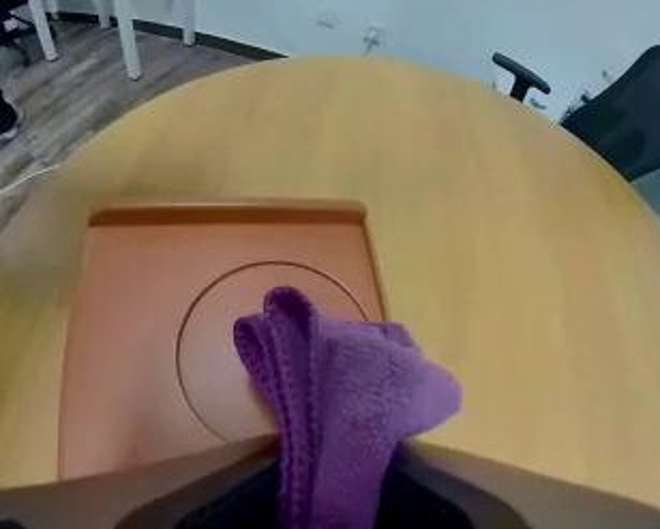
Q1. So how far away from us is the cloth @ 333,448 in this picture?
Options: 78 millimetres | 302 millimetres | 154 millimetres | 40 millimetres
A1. 78 millimetres

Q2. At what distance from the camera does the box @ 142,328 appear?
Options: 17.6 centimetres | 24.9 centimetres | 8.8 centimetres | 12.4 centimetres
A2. 12.4 centimetres

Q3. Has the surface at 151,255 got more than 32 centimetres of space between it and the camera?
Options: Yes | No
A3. No

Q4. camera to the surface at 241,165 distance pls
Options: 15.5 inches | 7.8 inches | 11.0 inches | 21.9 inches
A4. 11.0 inches

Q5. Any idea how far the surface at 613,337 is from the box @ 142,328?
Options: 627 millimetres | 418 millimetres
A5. 418 millimetres

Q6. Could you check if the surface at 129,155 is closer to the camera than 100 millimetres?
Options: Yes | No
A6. No

